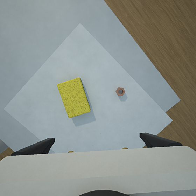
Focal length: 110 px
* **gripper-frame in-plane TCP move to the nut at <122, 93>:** 3.4 in to the right and 1.1 in up
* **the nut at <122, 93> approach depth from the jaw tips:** 9.3 in
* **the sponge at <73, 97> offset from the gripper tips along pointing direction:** 8.7 in
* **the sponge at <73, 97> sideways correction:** 2.7 in to the left
